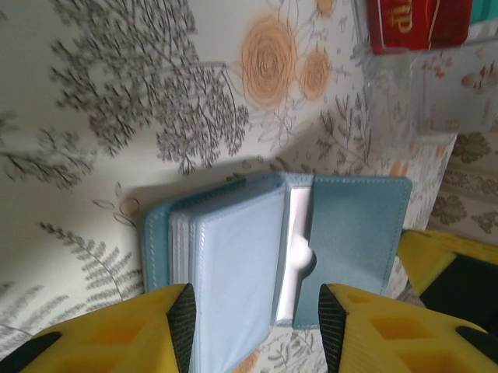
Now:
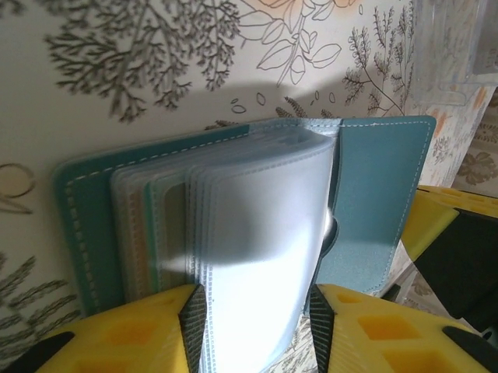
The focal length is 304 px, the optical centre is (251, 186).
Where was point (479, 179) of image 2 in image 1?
[451, 219]
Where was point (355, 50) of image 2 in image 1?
[323, 123]
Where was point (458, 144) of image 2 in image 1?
[426, 188]
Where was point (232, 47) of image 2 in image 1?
[243, 130]
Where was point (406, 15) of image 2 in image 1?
[360, 97]
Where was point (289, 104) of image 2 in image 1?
[278, 161]
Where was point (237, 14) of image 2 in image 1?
[247, 112]
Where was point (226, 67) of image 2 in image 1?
[240, 142]
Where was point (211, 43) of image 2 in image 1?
[232, 129]
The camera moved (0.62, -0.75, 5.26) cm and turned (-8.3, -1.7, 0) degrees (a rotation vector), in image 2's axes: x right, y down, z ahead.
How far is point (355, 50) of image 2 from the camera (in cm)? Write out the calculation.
Match in image 1: (323, 123)
Lens distortion: small
With the camera's turn undone = (323, 123) rotated by (8.3, 1.7, 0) degrees = (336, 75)
Parallax in y = 75 - 50 = 25 px
Pixels from centre = 75 - 186 = -111 px
Depth = (focal length × move down - pixels from centre × move ahead) / parallax = (304 × (-0.75) - (-111) × 5.26) / 25 = (-228 - (-583.86)) / 25 = 355.86 / 25 = 14.2 cm
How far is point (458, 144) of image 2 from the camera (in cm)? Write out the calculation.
Match in image 1: (426, 188)
Lens distortion: small
With the camera's turn undone = (426, 188) rotated by (8.3, 1.7, 0) degrees = (440, 143)
Parallax in x = 440 - 458 = -18 px
Pixels from centre = 440 - 251 = 189 px
Depth = (focal length × move right - pixels from centre × move ahead) / parallax = (304 × 0.62 - 189 × 5.26) / (-18) = (188.48 - 994.14) / (-18) = -805.66 / (-18) = 44.8 cm
